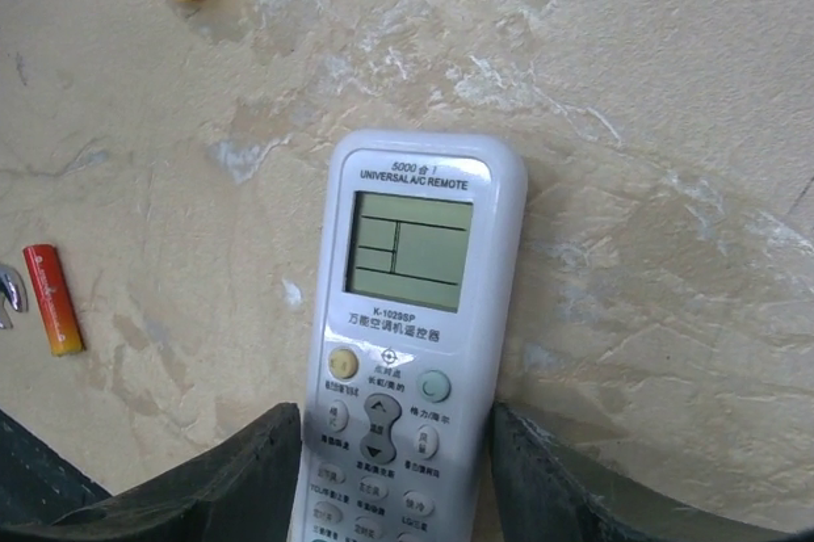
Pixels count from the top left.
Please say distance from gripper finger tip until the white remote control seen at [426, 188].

roughly 2.3 in

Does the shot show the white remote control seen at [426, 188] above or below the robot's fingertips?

above

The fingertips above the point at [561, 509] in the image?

yes

